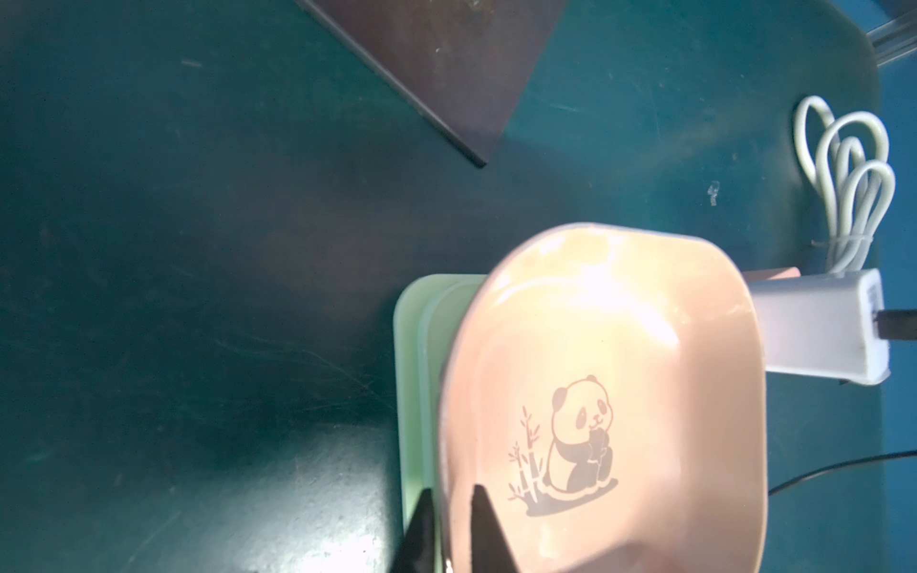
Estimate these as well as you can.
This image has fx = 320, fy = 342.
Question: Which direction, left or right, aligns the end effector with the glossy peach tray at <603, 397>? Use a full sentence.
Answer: Aligning the TCP with the glossy peach tray at <603, 397> requires a shift to the right.

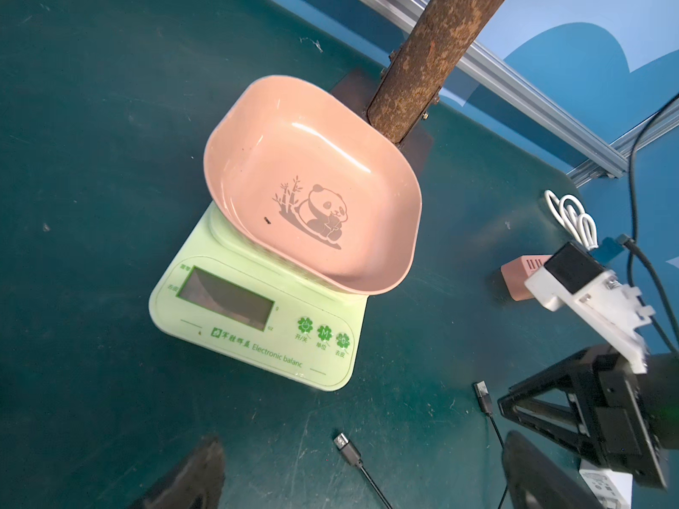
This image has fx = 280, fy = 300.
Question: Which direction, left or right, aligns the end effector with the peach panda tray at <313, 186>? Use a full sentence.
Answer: Aligning the TCP with the peach panda tray at <313, 186> requires a shift to the left.

